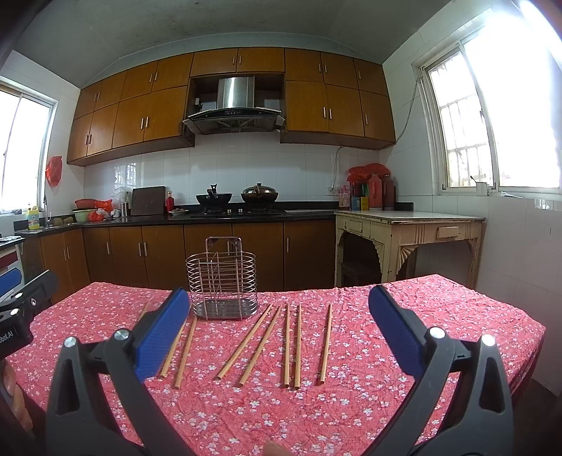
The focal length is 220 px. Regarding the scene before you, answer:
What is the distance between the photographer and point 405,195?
1756 millimetres

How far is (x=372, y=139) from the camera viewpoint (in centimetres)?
178.9

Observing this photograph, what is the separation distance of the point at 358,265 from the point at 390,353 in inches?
42.62

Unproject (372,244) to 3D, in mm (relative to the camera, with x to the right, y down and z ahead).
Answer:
(748, 128, 1643)

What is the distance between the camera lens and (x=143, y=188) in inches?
74.21

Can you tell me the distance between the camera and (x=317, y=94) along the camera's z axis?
65.34 inches

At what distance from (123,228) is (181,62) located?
1.658 m

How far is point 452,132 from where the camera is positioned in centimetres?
121.3

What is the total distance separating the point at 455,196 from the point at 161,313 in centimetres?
168.4

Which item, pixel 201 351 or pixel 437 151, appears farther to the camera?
pixel 437 151

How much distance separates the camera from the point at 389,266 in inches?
32.94

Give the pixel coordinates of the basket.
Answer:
(225, 292)

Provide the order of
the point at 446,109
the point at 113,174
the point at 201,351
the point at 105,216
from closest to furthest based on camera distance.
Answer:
the point at 201,351
the point at 446,109
the point at 105,216
the point at 113,174

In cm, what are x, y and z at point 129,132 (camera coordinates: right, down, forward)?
(-141.6, -91.0, 150.9)

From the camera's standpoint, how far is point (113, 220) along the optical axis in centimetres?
157.3

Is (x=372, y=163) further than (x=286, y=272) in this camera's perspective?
Yes

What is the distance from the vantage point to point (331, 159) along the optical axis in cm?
210.9

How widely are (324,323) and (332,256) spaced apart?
1267 millimetres
